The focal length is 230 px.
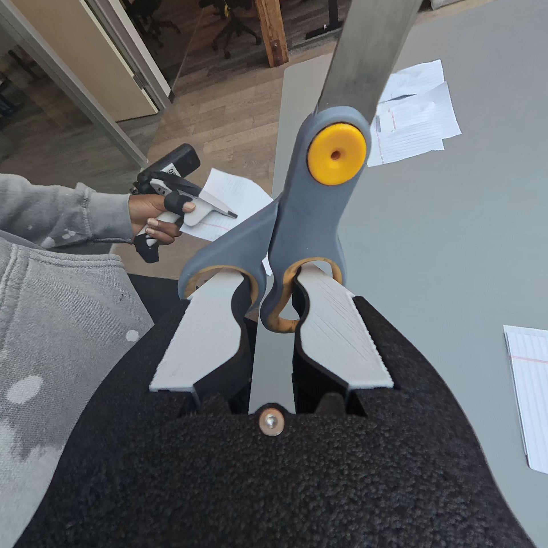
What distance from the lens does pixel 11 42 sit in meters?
1.33

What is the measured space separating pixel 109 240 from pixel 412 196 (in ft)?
1.60

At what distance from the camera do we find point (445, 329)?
28.7 cm

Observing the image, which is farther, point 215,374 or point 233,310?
point 233,310

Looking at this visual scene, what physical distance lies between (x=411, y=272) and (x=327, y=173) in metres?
0.31

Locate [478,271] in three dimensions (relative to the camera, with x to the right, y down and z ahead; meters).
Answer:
(0.271, -0.003, 0.305)

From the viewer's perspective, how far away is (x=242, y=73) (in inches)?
95.76

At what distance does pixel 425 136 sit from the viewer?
427mm

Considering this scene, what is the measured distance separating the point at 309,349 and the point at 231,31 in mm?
3969

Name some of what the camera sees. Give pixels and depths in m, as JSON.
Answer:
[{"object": "table", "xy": [445, 237], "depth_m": 0.336}, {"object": "sheet", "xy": [237, 190], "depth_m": 0.383}, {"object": "grey sleeve", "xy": [59, 207], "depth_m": 0.299}]

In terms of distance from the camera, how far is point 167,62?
10.368ft

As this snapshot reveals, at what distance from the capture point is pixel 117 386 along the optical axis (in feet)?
0.20

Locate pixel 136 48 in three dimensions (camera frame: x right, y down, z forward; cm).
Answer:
(-128.9, -211.2, 215.2)

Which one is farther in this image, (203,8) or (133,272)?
(203,8)

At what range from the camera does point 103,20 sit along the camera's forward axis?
77.33 inches

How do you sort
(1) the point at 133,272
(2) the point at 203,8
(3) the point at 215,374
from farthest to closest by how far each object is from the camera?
(2) the point at 203,8 → (1) the point at 133,272 → (3) the point at 215,374

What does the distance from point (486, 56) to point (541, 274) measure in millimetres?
501

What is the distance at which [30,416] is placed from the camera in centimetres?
13.6
